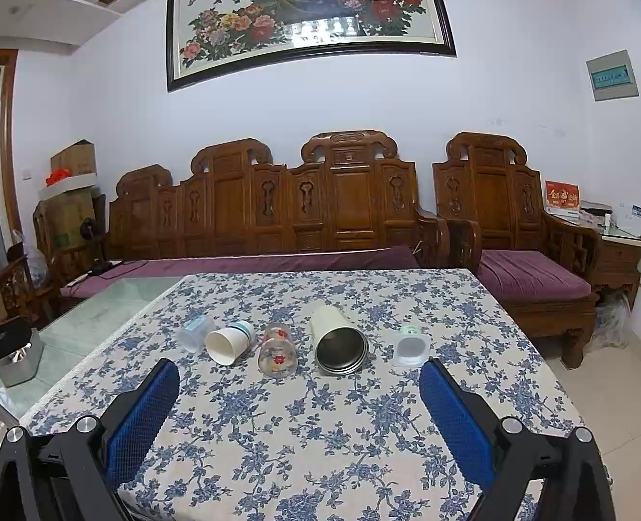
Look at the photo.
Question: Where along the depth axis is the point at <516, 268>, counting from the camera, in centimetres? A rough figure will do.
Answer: Roughly 109 centimetres

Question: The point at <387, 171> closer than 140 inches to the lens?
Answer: Yes

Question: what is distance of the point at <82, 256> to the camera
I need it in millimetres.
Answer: Roughly 1568 millimetres

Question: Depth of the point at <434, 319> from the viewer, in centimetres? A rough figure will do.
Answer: Roughly 62 centimetres

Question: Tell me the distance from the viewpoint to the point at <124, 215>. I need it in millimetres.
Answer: Roughly 1801 millimetres

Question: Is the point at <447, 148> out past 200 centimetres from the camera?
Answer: No

